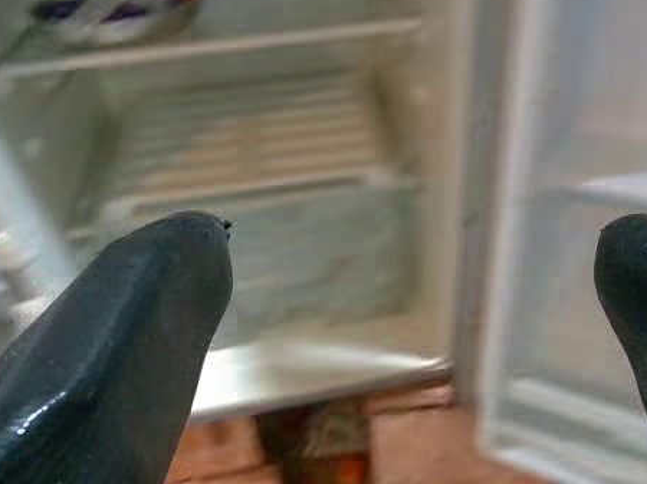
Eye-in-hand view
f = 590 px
Operator: Tell me the distance from the camera to pixel (375, 408). (Unit: cm) Round it.
Robot: 72 cm
Operator: Tell me the distance from the camera to pixel (545, 59). (Unit: cm) Round it.
Robot: 32 cm
Operator: Tell me the distance from the camera to pixel (249, 381). (Unit: cm) Round it.
Robot: 71 cm
Operator: Tell me the distance from the camera to pixel (59, 52). (Unit: cm) Round it.
Robot: 50 cm
Operator: Tell me the distance from the camera to pixel (352, 185). (Unit: cm) Round it.
Robot: 61 cm
Operator: Tell me the distance from the camera to pixel (562, 147). (Unit: cm) Round it.
Robot: 36 cm
Operator: How far is pixel (562, 147) to pixel (249, 381)? (Unit: cm) Round it.
Robot: 48 cm
